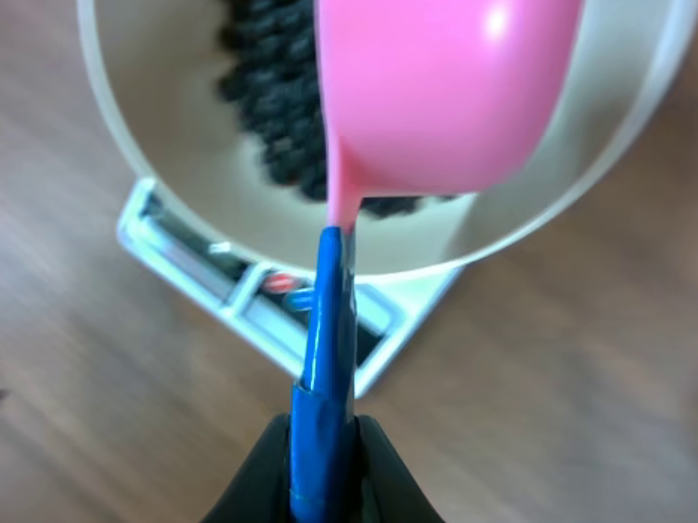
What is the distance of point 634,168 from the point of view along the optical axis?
0.220m

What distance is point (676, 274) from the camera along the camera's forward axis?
0.734 ft

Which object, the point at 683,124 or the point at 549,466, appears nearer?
the point at 683,124

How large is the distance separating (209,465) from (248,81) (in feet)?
0.718

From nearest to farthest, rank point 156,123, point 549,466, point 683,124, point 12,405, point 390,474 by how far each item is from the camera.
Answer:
point 390,474 → point 156,123 → point 683,124 → point 549,466 → point 12,405

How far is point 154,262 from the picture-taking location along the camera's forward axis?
251 mm

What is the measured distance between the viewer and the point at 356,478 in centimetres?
7.7

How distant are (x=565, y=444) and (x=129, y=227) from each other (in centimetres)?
24.9

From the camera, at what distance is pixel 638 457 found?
239 millimetres

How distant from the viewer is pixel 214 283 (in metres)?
0.246

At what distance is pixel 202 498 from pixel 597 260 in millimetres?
257

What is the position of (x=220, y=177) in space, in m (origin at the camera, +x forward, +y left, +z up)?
(0.177, 0.048, 0.031)

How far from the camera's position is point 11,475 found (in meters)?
0.316

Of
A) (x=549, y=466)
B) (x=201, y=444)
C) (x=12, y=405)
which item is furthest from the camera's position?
(x=12, y=405)

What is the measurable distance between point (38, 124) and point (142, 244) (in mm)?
102

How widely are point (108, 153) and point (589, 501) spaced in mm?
314

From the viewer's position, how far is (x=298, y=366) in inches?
9.67

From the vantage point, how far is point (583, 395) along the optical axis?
0.239 metres

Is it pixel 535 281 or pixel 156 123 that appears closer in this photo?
pixel 156 123

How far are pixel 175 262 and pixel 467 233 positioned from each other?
0.160m

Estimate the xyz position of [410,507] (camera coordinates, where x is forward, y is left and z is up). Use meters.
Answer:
(0.061, -0.008, -0.031)

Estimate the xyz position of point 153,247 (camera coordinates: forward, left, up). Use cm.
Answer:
(25.0, 10.3, 0.7)

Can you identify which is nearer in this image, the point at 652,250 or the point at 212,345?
the point at 652,250
